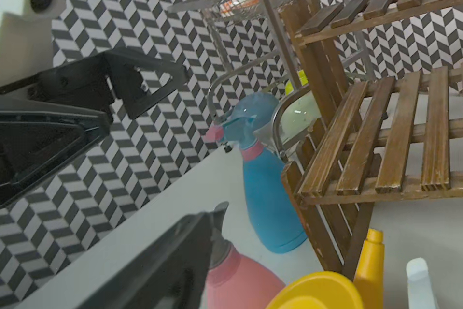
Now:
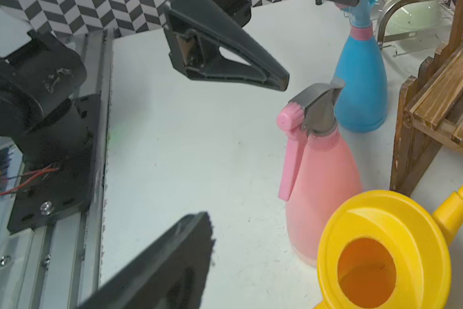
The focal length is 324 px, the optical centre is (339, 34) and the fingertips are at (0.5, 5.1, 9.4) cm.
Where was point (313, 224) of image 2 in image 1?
out of view
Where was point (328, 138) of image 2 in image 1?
[223, 265]
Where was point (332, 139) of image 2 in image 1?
[230, 265]
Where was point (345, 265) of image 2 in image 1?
out of view
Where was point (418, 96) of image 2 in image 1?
[304, 176]
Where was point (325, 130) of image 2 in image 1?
[219, 258]
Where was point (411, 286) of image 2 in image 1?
out of view
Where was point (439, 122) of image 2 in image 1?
[324, 187]
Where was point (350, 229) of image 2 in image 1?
out of view
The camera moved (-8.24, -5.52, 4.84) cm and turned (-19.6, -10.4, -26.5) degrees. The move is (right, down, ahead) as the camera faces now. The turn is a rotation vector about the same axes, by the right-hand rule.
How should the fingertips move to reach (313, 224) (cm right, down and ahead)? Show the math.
Match in image 1: out of view, so can't triangulate
Estimated depth ≈ 30.0 cm
Right of the camera ≈ -2.5 cm
Down from the camera ≈ 16.4 cm
Offset = (right, down, depth) - fingertips = (-2.5, 16.4, 30.0) - (0.5, 5.1, 9.4) = (-3.0, 11.3, 20.6) cm
Between the fingers? no
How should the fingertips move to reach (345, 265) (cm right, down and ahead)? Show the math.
Match in image 1: out of view, so can't triangulate
Estimated depth ≈ 23.5 cm
Right of the camera ≈ 0.4 cm
Down from the camera ≈ 15.6 cm
Offset = (right, down, depth) - fingertips = (0.4, 15.6, 23.5) - (0.5, 5.1, 9.4) = (-0.1, 10.5, 14.1) cm
Between the fingers? no
